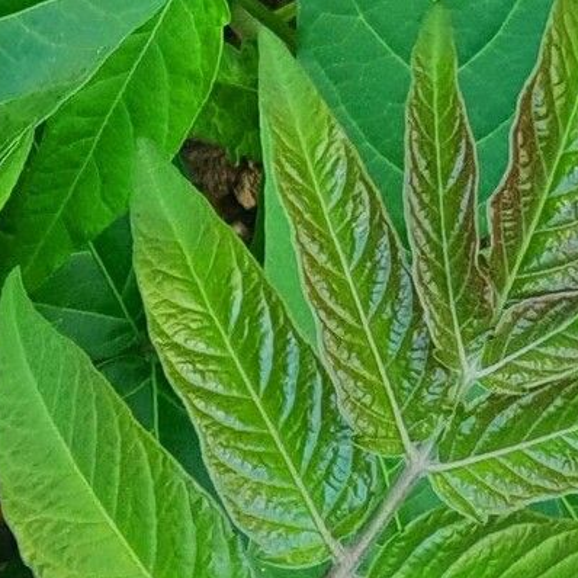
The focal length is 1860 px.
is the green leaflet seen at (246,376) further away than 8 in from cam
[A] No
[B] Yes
[B]

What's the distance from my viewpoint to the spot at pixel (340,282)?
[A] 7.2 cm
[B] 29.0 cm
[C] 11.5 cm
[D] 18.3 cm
[B]

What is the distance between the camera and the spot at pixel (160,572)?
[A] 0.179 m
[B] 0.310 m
[B]

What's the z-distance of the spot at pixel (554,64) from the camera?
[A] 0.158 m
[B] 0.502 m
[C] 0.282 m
[C]

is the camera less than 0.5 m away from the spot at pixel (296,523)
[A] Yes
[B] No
[A]

